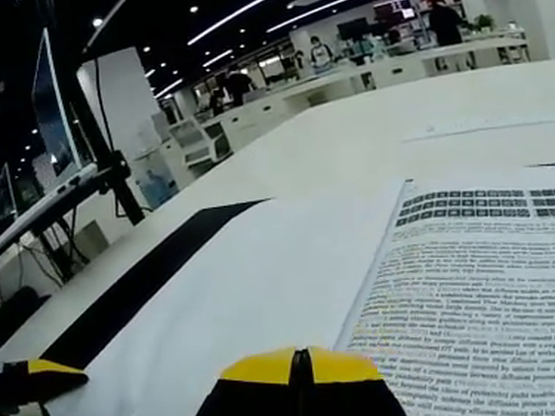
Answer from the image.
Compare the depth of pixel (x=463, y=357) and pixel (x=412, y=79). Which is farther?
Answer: Seen from the camera, of pixel (x=463, y=357) and pixel (x=412, y=79) the further one is pixel (x=412, y=79).
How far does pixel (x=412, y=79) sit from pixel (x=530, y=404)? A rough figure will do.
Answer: The direct distance between pixel (x=530, y=404) and pixel (x=412, y=79) works out to 2.23 m.
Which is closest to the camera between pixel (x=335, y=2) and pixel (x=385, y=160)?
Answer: Of pixel (x=335, y=2) and pixel (x=385, y=160), the camera is closer to pixel (x=385, y=160).
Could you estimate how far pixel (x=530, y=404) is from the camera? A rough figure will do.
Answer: From where the picture was taken, pixel (x=530, y=404) is about 0.06 m away.
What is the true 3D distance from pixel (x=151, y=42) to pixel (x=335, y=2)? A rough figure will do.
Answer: Pixel (x=151, y=42) and pixel (x=335, y=2) sit about 3.69 m from each other.
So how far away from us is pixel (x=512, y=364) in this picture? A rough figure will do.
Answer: The camera sees pixel (x=512, y=364) at a depth of 0.08 m.
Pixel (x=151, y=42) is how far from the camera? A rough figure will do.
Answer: From the viewpoint of this photo, pixel (x=151, y=42) is 4.61 m away.
